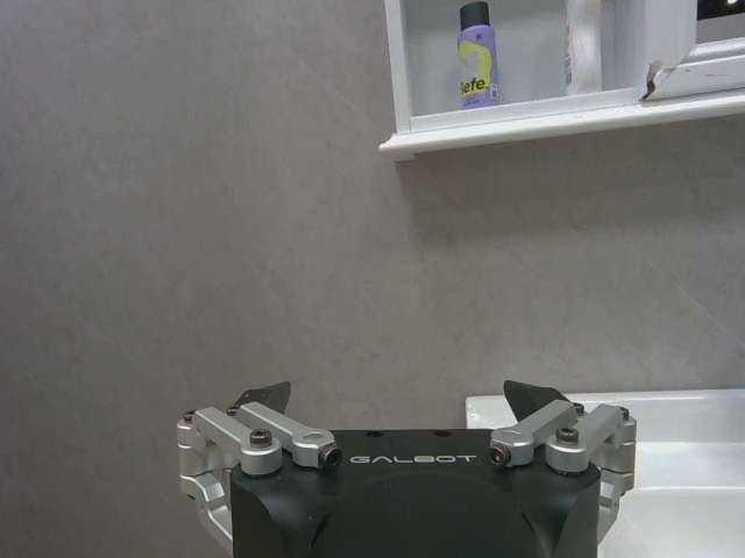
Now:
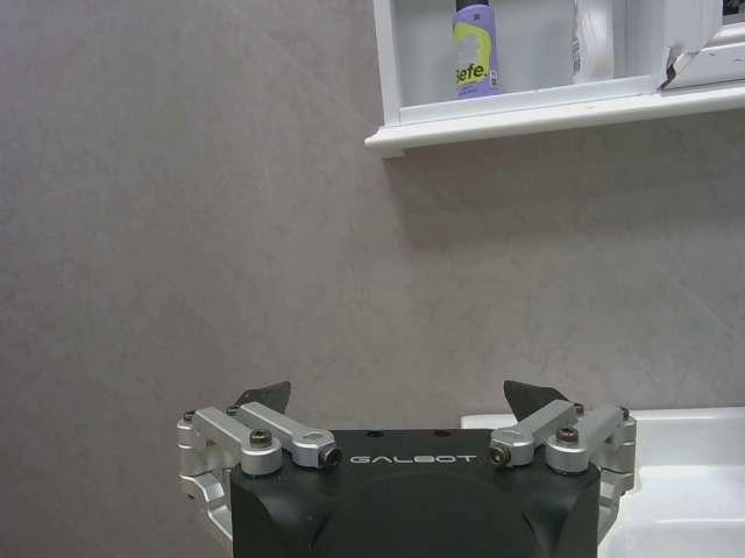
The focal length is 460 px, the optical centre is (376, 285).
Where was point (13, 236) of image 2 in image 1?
[57, 233]
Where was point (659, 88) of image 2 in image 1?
[640, 100]
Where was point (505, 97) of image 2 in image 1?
[505, 107]
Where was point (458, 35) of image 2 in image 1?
[462, 52]
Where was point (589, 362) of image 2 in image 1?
[584, 348]
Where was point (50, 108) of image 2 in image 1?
[93, 117]
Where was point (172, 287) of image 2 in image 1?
[202, 280]
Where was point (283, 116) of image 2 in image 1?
[304, 124]
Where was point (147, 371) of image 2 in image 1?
[177, 357]
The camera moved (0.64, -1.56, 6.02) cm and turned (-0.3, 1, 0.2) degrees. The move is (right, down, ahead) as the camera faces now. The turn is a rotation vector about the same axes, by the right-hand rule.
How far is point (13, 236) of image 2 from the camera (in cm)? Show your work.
Same point in image 1: (57, 233)
Lens distortion: small
With the camera's turn undone = (57, 233) rotated by (0.3, -1, -0.2) degrees = (45, 231)
Parallax in x = 45 − 13 = 32 px
Pixels from centre = 45 − 376 = -331 px
Depth = (focal length × move right − pixels from centre × move ahead) / parallax = (460 × 0.64 − (-331) × 6.02) / 32 = (294.4 − (-1992.62)) / 32 = 2287.02 / 32 = 71.5 cm
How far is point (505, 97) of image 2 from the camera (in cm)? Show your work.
Same point in image 1: (505, 107)
Lens distortion: small
With the camera's turn undone = (505, 107) rotated by (0.3, -1, -0.2) degrees = (496, 105)
Parallax in x = 496 − 505 = -9 px, too small to triangulate
Depth by eye ≈ 46.8 cm
